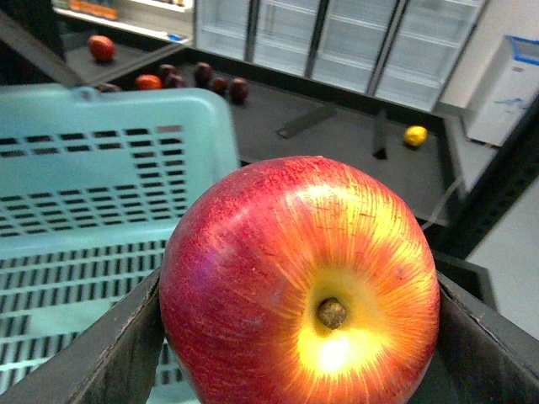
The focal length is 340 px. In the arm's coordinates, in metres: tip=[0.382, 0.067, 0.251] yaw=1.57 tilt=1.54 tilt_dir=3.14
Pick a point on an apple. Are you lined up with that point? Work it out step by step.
Apple: at (278, 253)
Going straight down, the gripper lands at: (296, 281)
Error right in the image ≈ -0.011 m
Error up in the image ≈ -0.019 m, ignoring height (the point only appears above the landing spot because of the viewpoint)
Image right, in the arm's axes = (cos(yaw), sin(yaw)) = (cos(1.57), sin(1.57)) = (0.001, 1.000)
Image up, in the arm's axes = (-sin(yaw), cos(yaw)) = (-1.000, 0.001)
Move = error right × image right + error up × image up = -0.011 × (0.001, 1.000) + (-0.019) × (-1.000, 0.001) = (0.019, -0.011) m
Goal = tip + move = (0.382, 0.067) + (0.019, -0.011) = (0.401, 0.056) m
Distance to move = √(0.019² + (-0.011)²) = 0.022 m
Lined up (within 0.02 m)? 0.022 ≥ 0.02, so no
